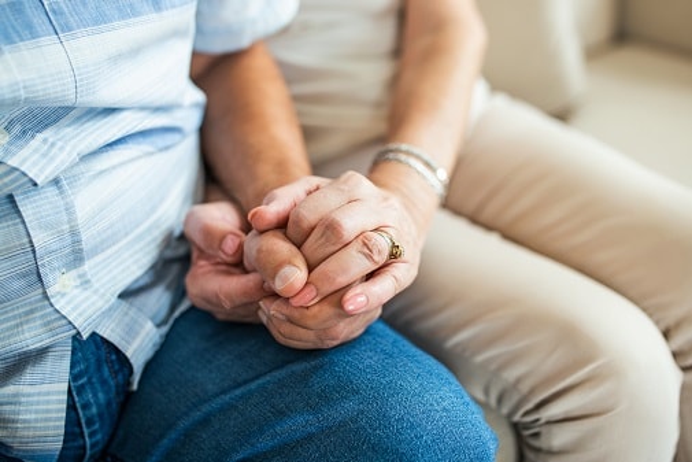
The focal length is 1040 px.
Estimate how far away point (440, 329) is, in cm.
82.0
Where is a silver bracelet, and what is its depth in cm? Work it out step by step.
Pixel: (415, 167)
Endpoints: (380, 151), (446, 188)
Size in pixels = √((446 - 380)² + (188 - 151)²) = 76 px
True size ≈ 6.0 cm
Distance from the camera = focal length · true size / size in pixels = 1040 · 6.0 / 76 = 82.1 cm
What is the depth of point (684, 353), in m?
0.795
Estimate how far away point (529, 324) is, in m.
0.776
